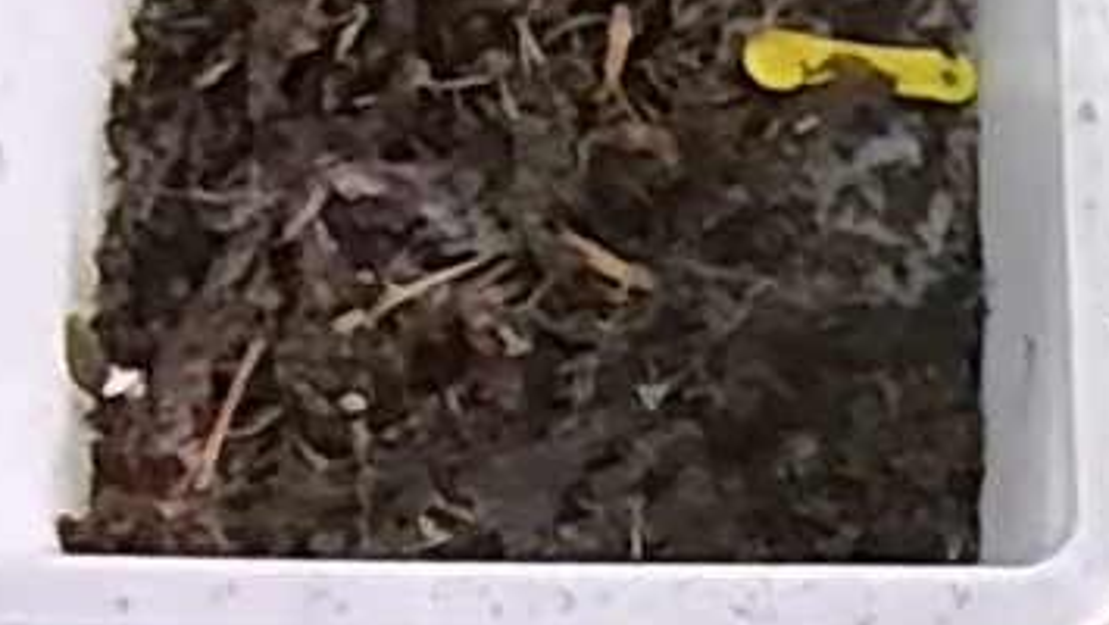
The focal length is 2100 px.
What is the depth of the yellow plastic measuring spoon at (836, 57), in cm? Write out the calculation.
Opposite edges: (740, 59), (976, 75)
Actual size across the view: about 6.2 cm
Size in the image = sqrt((976 - 740)^2 + (75 - 59)^2) = 237 px
Depth = focal length * actual size / size in the image = 2100 * 6.2 / 237 = 54.9 cm
